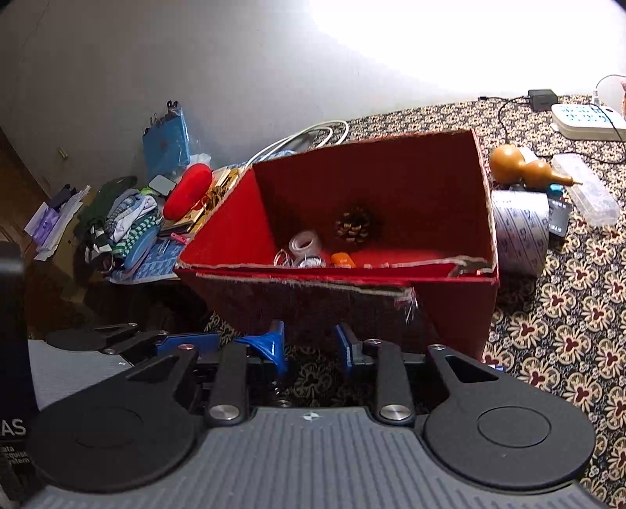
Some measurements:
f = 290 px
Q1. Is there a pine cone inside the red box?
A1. Yes, there is.

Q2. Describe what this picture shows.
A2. A black and grey gripper faces an open red box holding a few small items, set on a patterned cloth with assorted clutter around it.

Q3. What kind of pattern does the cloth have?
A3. The cloth has a repeating floral pattern in light tones on a dark background.

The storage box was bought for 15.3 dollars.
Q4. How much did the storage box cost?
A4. The storage box cost 15.3 dollars.

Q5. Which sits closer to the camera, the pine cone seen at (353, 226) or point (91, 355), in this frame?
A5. point (91, 355)

